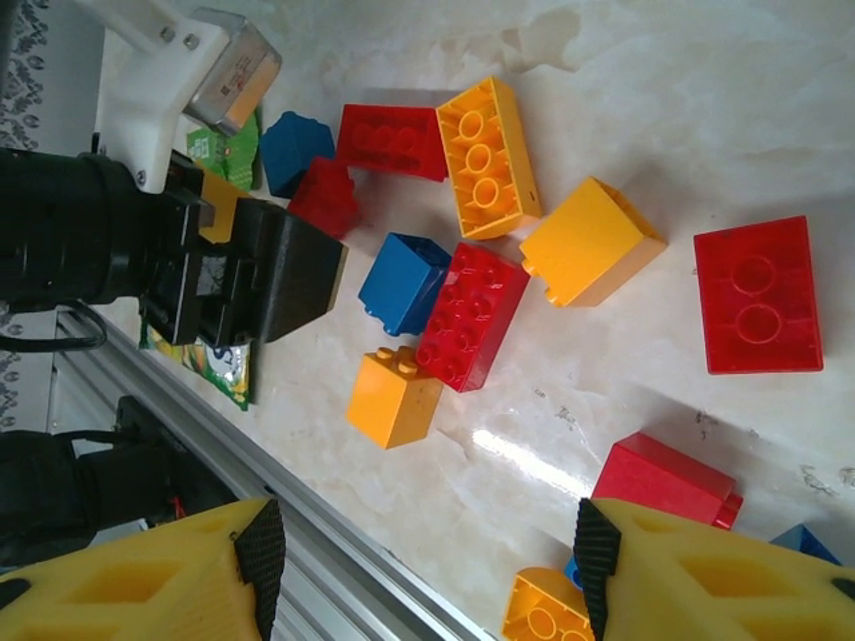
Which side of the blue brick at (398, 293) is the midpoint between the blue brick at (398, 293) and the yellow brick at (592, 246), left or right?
Right.
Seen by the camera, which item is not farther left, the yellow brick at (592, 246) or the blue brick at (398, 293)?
The yellow brick.
